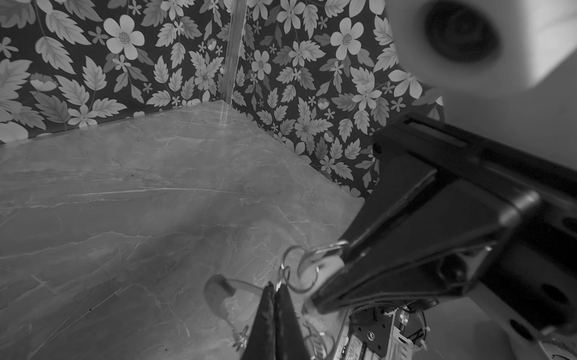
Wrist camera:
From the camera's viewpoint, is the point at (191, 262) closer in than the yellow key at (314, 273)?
No
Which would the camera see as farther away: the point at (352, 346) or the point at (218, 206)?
Of the point at (352, 346) and the point at (218, 206), the one with the larger depth is the point at (218, 206).
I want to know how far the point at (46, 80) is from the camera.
The scene depth at the point at (46, 80) is 42.2 centimeters.
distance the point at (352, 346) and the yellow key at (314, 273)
The distance separating the point at (352, 346) and the yellow key at (314, 273) is roughly 37.2 centimeters.
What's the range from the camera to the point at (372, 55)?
Relative to the camera, the point at (372, 55) sits at a depth of 52.7 centimeters.
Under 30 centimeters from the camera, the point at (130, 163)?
No
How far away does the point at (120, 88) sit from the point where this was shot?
Seen from the camera, the point at (120, 88) lies at a depth of 53.5 centimeters.
